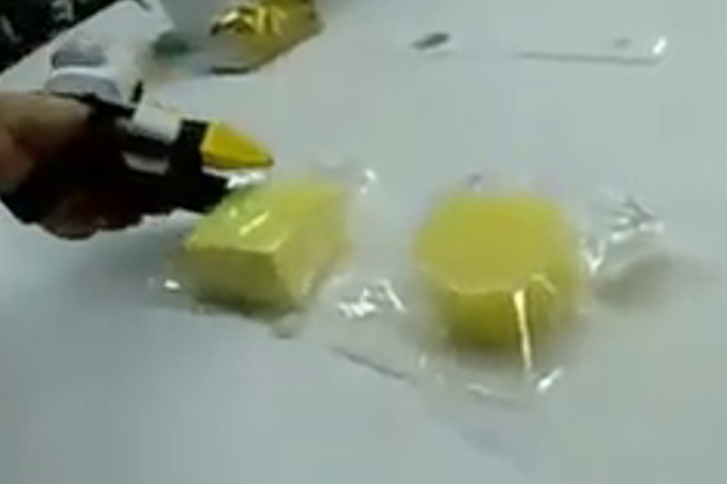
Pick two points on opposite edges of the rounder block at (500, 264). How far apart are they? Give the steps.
Actual size ≈ 8.2 cm
Endpoints: (500, 192), (500, 352)
Size in the image = 352 − 192 = 160 px
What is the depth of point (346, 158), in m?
0.504
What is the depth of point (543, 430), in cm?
26.7
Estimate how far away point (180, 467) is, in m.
0.302
